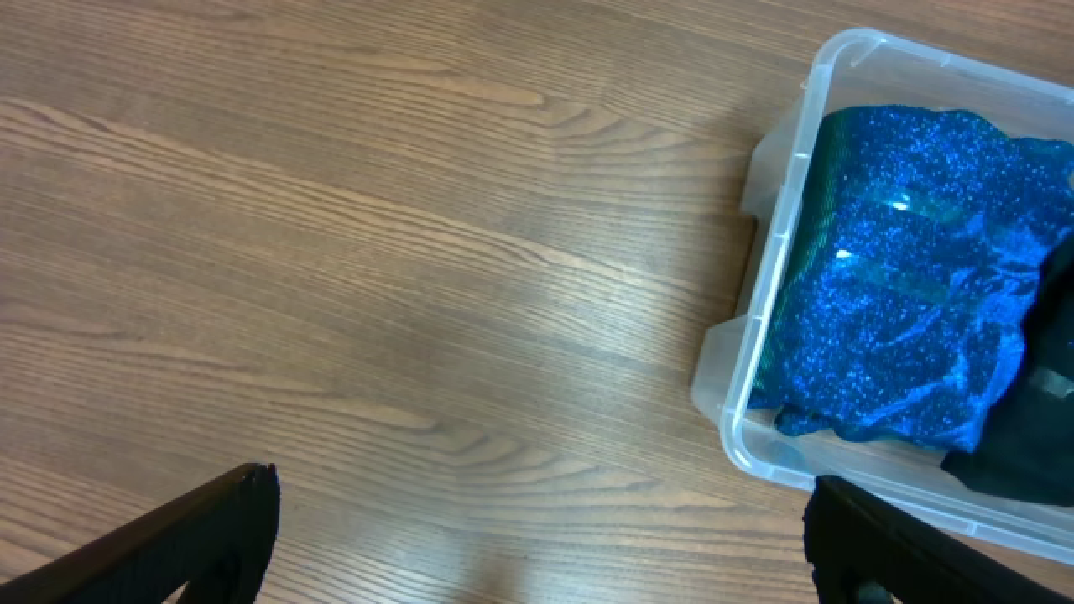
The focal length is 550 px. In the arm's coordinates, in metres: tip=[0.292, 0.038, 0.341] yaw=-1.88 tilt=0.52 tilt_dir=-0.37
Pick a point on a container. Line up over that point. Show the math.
Container: pixel (875, 69)
Where the gripper would land: (522, 373)
Error right in the image ≈ 0.218 m
Error up in the image ≈ 0.200 m
Image right, in the arm's axes = (cos(yaw), sin(yaw)) = (cos(-1.88), sin(-1.88)) = (-0.304, -0.953)
Image up, in the arm's axes = (-sin(yaw), cos(yaw)) = (0.953, -0.304)
Move = error right × image right + error up × image up = 0.218 × (-0.304, -0.953) + 0.200 × (0.953, -0.304) = (0.124, -0.269) m
Target = tip + move = (0.292, 0.038) + (0.124, -0.269) = (0.416, -0.231) m
Length of the move = √(0.124² + (-0.269)²) = 0.296 m
Already lined up (within 0.02 m)? 0.296 ≥ 0.02, so no
